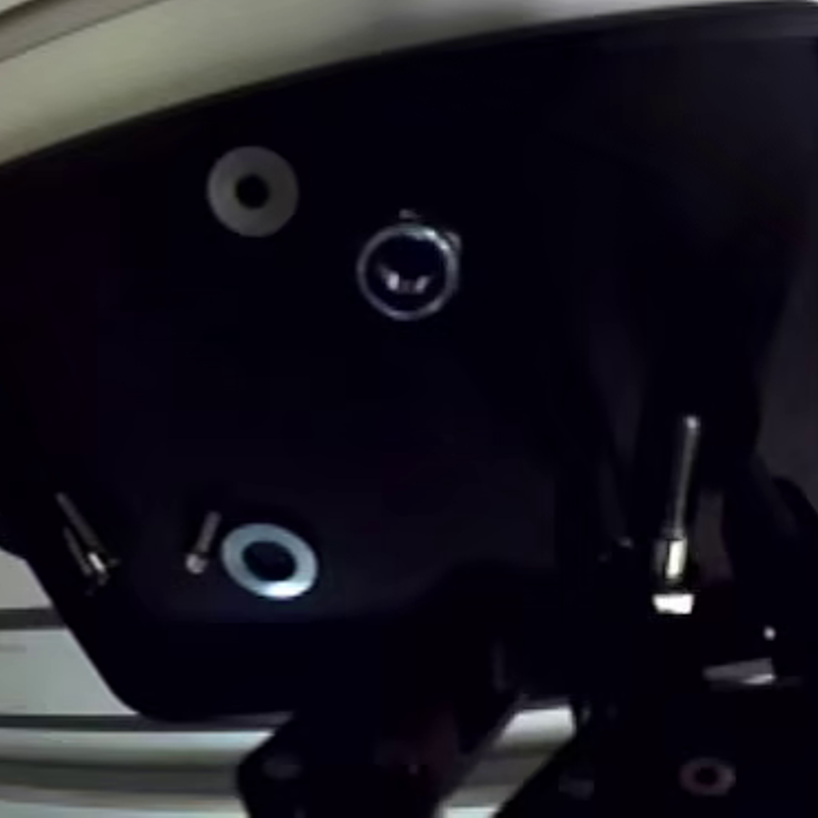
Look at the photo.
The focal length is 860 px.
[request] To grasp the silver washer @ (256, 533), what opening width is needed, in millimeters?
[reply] About 24 millimeters
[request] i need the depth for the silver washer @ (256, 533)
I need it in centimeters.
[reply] About 18.7 centimeters
